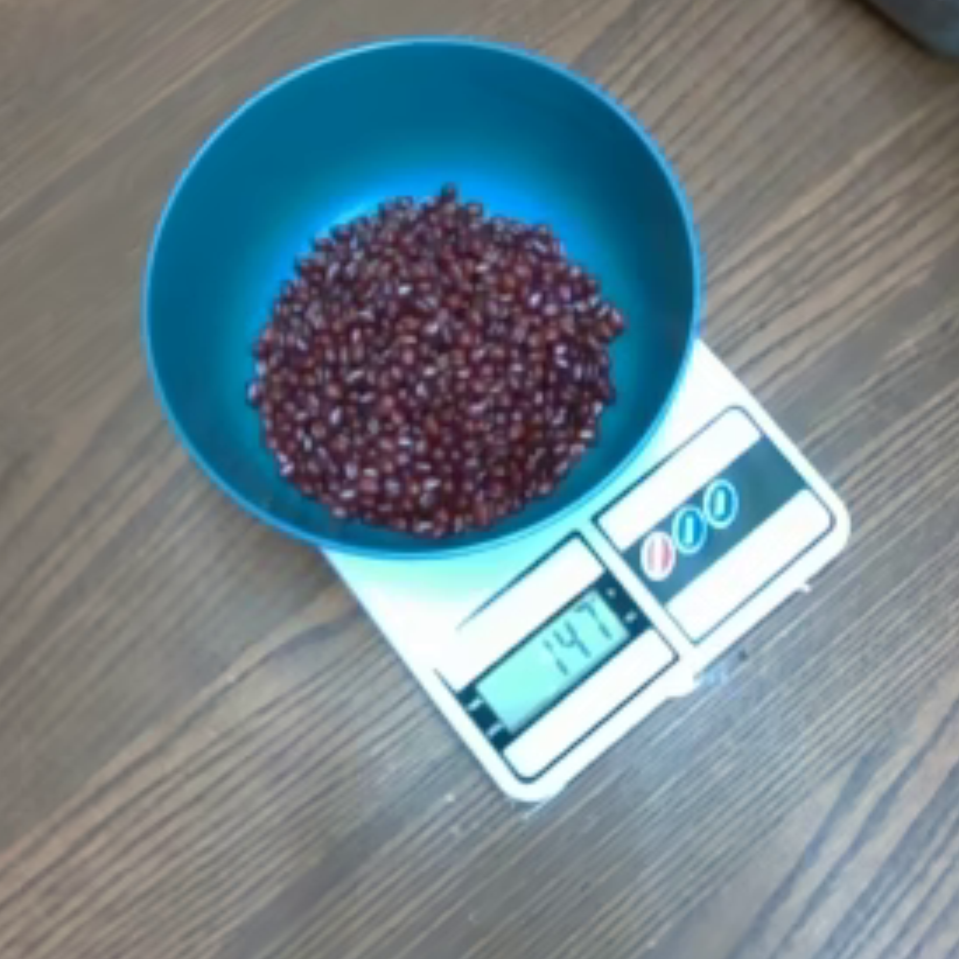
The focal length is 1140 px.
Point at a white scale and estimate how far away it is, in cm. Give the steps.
Location: (558, 628)
Edges: (425, 687), (767, 420)
Apparent size = sqrt((767 - 425)**2 + (687 - 420)**2) = 434 px
Physical size ~ 15.1 cm
Depth = focal length * physical size / apparent size = 1140 * 15.1 / 434 = 39.7 cm
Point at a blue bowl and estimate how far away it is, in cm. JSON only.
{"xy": [418, 113], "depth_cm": 39.0}
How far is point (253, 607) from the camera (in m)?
0.414
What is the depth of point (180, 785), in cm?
39.5
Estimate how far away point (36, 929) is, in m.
0.382
